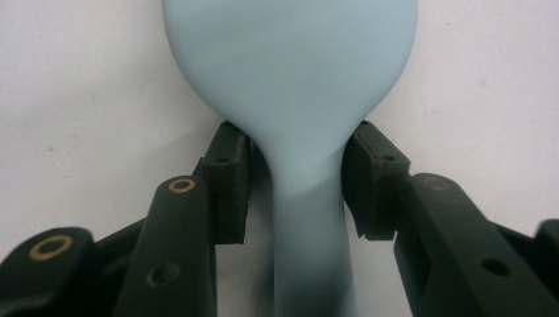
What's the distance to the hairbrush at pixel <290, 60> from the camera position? 7.8 centimetres
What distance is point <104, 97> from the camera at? 11.0 centimetres
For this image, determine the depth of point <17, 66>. 10.9 centimetres
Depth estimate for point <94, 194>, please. 10.7 centimetres
